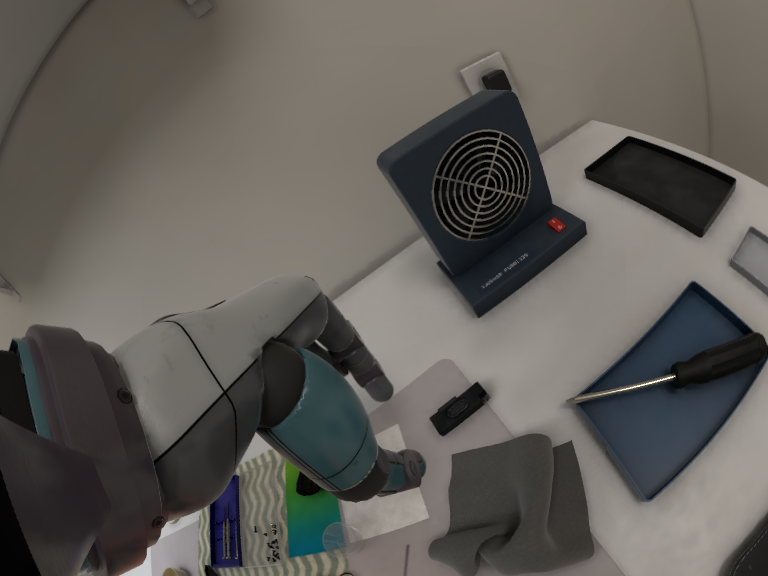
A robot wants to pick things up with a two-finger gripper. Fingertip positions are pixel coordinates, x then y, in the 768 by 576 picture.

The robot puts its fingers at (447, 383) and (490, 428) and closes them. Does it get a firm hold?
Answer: Yes

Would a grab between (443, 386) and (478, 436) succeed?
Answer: Yes

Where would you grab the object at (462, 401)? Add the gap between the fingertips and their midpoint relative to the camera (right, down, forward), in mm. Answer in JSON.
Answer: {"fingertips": [[449, 393], [473, 426]], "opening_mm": 45, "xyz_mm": [72, 114, 268]}

